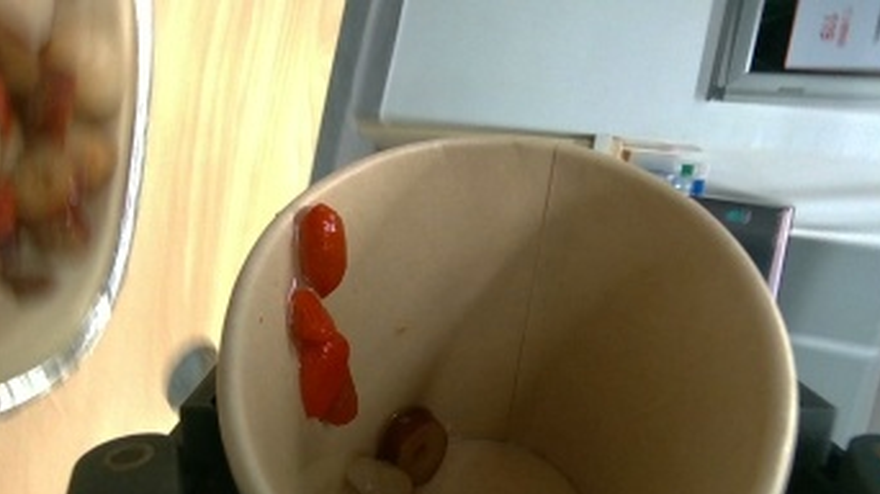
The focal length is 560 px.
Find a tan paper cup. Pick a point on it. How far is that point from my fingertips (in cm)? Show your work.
Where the fingertips would meet: at (474, 341), depth ≈ 11.2 cm
Tan paper cup: at (551, 302), depth ≈ 12.1 cm
Ahead = object depth - fingertip depth = 12.1 - 11.2 = 0.9 cm
Right of the fingertips ≈ 1.7 cm
Down from the fingertips ≈ -0.8 cm
Straight-line distance = sqrt(ahead^2 + right^2 + down^2) = sqrt(0.9^2 + 1.7^2 + (-0.8)^2) = 2.1 cm
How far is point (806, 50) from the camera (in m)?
1.191
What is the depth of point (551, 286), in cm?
11.9
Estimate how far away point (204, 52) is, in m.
0.324
